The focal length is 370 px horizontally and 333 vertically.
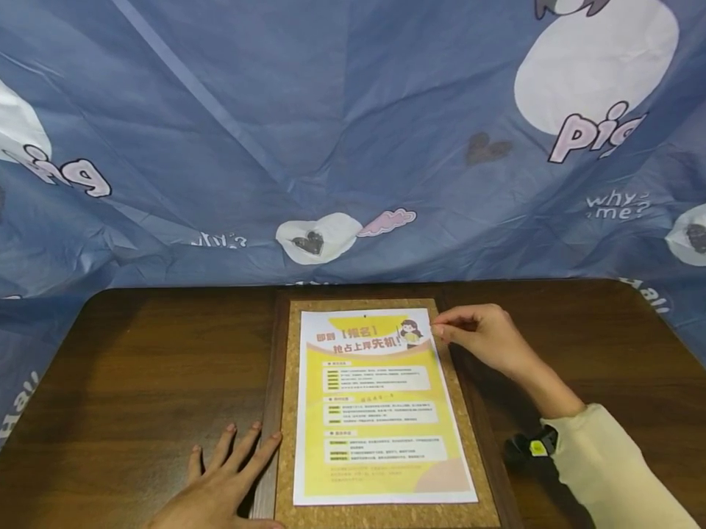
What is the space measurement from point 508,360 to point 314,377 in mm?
263

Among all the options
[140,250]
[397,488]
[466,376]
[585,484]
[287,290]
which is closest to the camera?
[585,484]

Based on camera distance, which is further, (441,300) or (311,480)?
(441,300)

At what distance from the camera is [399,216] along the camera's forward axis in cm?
54.1

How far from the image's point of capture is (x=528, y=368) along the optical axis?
15.89 inches

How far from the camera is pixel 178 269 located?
1.970 feet

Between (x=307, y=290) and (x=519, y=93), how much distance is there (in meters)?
0.439

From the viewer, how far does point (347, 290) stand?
0.668 metres

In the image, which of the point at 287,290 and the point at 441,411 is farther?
the point at 287,290

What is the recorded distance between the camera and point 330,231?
49.1 centimetres

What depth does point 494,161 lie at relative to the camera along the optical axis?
481 mm

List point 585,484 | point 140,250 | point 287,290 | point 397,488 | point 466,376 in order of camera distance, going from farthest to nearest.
point 287,290 → point 466,376 → point 140,250 → point 397,488 → point 585,484

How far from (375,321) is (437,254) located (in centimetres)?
15.8

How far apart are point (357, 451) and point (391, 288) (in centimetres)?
30.9

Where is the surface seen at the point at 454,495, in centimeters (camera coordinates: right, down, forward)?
(11.6, 29.5, 43.3)

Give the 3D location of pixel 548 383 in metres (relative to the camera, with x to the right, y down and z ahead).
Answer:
(0.199, 0.135, 0.393)

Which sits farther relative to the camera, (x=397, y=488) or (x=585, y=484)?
(x=397, y=488)

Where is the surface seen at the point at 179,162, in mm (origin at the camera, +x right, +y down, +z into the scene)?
(-168, -110, 348)

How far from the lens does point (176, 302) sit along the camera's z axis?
0.627m

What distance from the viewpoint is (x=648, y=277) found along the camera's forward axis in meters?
0.681

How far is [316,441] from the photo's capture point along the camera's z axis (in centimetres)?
46.6

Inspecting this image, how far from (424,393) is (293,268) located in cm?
27.9

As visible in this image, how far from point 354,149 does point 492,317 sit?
0.262 meters
